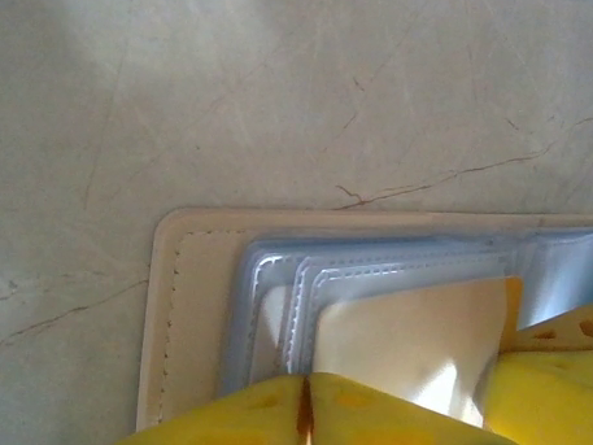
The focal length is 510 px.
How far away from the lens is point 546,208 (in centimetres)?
13.7

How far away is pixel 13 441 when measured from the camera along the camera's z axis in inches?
3.07

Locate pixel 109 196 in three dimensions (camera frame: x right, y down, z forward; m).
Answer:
(-0.027, -0.004, 0.073)

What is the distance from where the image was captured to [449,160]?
4.29 inches

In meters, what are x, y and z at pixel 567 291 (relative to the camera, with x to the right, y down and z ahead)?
(0.082, 0.021, 0.154)

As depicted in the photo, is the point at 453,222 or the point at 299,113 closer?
the point at 299,113

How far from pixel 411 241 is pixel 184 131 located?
56 mm

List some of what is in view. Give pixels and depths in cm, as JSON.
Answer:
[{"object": "yellowish-tan credit card", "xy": [410, 336], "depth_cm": 11.3}]

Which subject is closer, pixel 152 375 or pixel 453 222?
pixel 152 375

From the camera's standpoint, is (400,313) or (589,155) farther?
(589,155)

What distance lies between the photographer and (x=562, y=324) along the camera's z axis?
128 millimetres

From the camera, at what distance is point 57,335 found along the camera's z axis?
7.6 centimetres

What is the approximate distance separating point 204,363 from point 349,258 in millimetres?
33

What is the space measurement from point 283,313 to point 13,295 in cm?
4.3

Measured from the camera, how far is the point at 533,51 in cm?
11.2

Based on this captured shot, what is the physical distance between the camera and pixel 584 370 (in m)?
0.107

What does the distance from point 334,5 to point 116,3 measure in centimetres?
3.5

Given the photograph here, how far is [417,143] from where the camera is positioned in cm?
10.2
